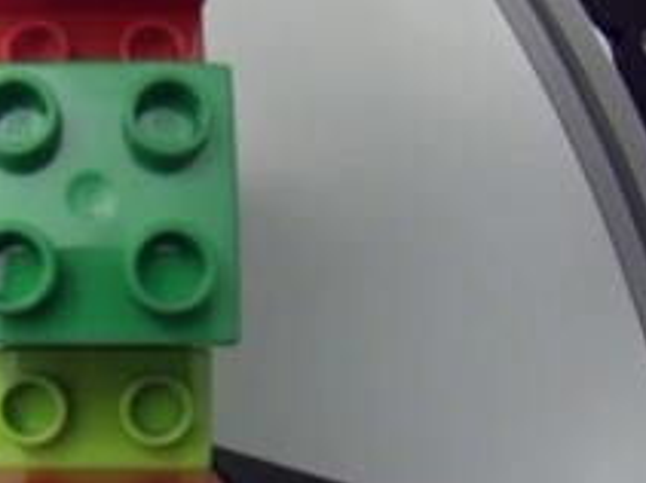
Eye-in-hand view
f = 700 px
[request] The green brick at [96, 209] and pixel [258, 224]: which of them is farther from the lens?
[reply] pixel [258, 224]
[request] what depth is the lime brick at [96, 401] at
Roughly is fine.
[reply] 9 centimetres
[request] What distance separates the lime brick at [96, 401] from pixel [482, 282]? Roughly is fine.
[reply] 17 centimetres
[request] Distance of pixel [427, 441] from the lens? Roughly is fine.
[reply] 21 centimetres
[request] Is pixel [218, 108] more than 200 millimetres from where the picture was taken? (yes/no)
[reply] no
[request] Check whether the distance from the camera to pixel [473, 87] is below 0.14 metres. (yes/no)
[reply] no
